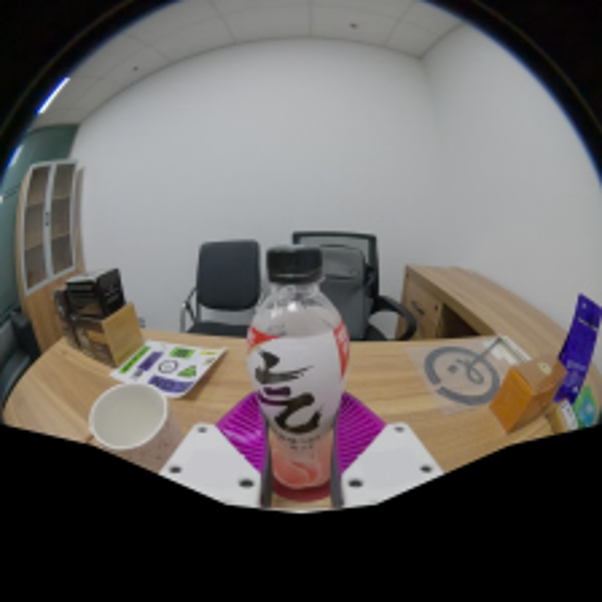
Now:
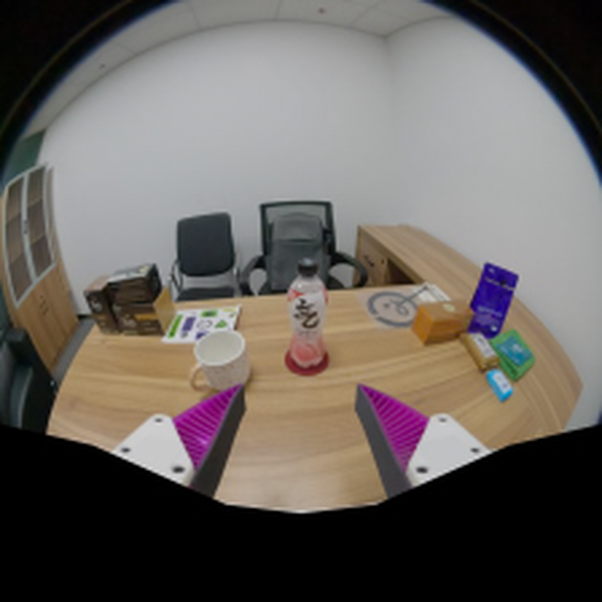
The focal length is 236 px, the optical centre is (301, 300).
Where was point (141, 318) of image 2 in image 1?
[92, 337]
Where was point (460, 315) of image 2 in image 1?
[557, 378]
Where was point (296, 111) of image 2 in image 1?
[338, 133]
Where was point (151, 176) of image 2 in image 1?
[180, 193]
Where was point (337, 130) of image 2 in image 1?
[382, 156]
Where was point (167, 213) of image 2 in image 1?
[194, 236]
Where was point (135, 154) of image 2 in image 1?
[165, 168]
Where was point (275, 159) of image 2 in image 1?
[314, 186]
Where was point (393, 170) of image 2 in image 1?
[443, 205]
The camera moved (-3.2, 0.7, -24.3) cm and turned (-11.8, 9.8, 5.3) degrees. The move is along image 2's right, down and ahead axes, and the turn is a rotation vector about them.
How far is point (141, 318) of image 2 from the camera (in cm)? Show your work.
Match in image 1: (92, 337)
Lens distortion: too large to triangulate
Depth by eye ≈ 48.1 cm
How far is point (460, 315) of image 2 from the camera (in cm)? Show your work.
Match in image 1: (557, 378)
Lens distortion: too large to triangulate
Depth by eye ≈ 46.0 cm
